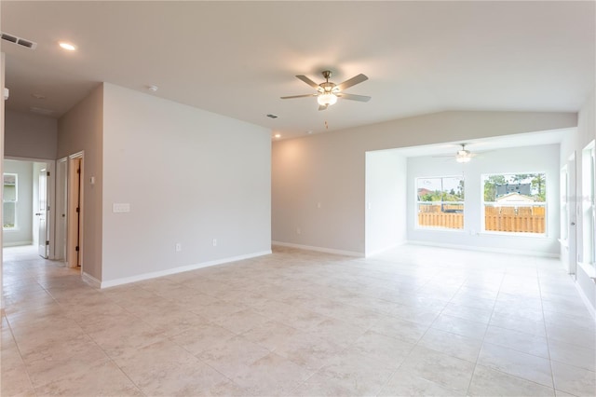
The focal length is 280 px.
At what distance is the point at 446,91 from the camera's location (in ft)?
13.3

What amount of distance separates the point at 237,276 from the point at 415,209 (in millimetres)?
6111

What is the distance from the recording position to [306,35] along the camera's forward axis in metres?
2.72

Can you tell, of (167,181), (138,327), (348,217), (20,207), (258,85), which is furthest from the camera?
(20,207)

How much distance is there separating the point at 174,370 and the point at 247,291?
188cm

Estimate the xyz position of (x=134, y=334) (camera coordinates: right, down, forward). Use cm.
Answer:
(-157, 130, 274)

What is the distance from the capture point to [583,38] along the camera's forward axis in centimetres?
229

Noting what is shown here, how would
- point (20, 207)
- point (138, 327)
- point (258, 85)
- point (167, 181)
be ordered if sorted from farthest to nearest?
1. point (20, 207)
2. point (167, 181)
3. point (258, 85)
4. point (138, 327)

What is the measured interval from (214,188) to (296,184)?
2.61 metres

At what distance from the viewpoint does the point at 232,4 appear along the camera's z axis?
2289 millimetres

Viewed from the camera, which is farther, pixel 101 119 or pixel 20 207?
pixel 20 207

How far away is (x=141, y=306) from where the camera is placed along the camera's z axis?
11.3ft

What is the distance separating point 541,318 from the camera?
10.4ft

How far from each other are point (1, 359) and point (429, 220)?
8.88m

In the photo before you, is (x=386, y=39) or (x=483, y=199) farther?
(x=483, y=199)

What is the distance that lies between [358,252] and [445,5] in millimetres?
5093

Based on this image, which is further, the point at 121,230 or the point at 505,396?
the point at 121,230

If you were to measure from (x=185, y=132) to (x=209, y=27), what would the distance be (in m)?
2.76

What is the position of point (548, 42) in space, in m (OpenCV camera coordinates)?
(2.12, -1.32, 2.41)

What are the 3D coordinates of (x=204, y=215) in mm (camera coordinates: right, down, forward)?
(-1772, 326, 5395)

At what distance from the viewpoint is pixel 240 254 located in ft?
19.9

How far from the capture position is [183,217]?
5062mm

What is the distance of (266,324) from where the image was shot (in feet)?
9.73
